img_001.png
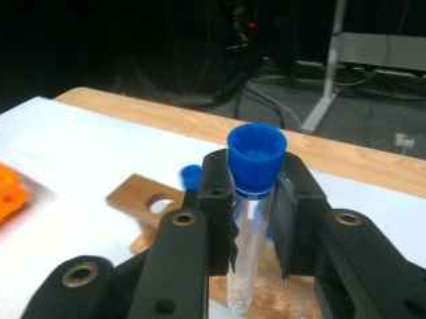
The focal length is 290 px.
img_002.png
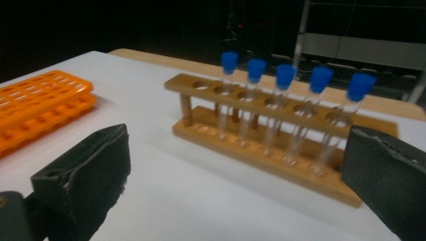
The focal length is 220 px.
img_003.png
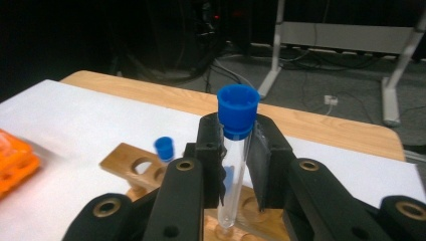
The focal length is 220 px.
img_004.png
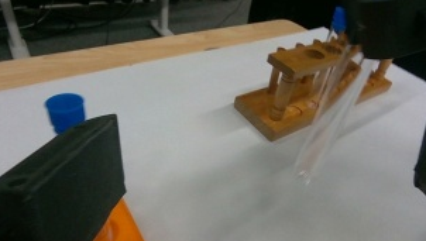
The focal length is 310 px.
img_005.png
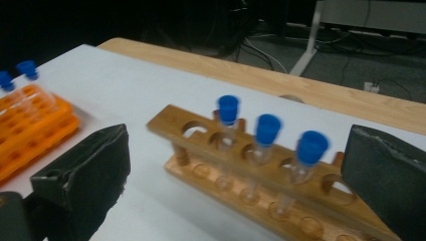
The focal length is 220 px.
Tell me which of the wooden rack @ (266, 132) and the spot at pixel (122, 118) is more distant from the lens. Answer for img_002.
the spot at pixel (122, 118)
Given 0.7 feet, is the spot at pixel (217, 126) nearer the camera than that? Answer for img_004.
nope
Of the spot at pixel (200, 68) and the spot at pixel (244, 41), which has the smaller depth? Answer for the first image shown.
the spot at pixel (200, 68)
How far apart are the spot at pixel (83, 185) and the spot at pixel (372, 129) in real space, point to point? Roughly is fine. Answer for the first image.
5 feet
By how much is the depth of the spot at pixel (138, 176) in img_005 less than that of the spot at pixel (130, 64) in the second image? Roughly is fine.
1 foot
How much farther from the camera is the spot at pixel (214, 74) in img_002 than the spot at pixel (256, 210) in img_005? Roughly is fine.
1 foot
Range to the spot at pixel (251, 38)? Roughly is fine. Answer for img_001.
6 feet
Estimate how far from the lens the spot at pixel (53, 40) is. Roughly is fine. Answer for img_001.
4 feet
